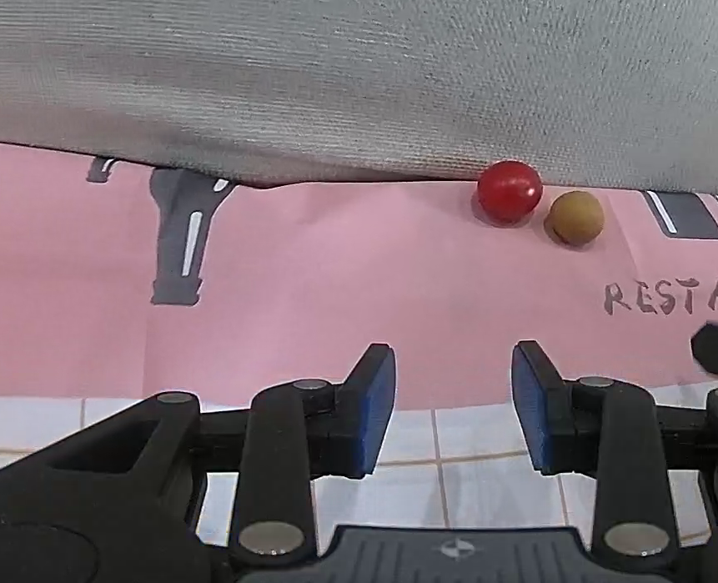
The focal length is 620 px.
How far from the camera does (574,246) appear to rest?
0.299 m

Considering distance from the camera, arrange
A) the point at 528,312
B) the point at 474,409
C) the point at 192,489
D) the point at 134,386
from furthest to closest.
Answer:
the point at 528,312, the point at 474,409, the point at 134,386, the point at 192,489

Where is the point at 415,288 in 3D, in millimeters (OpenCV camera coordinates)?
(25, -1, 271)

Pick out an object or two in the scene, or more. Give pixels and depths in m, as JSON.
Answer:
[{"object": "pink cloth", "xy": [37, 287], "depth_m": 0.239}, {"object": "small red fruit", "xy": [509, 191], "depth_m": 0.295}, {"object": "small brown fruit", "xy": [574, 218], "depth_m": 0.294}]

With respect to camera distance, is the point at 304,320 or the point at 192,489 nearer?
the point at 192,489

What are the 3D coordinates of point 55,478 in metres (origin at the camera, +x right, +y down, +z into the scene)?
(-0.041, 0.026, 0.074)

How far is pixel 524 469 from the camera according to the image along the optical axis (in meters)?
0.235

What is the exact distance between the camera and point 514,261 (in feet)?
0.947

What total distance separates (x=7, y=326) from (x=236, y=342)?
0.098 metres

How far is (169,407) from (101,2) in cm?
22.7

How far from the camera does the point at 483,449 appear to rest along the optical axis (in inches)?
9.36

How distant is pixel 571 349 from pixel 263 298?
0.135 metres

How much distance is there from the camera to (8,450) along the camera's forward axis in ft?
0.659

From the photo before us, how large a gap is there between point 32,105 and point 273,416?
0.880 feet

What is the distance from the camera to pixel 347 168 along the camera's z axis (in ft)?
1.021

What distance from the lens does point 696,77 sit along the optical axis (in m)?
0.282

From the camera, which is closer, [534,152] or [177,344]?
[177,344]

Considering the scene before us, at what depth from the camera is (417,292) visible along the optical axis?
27.1 cm
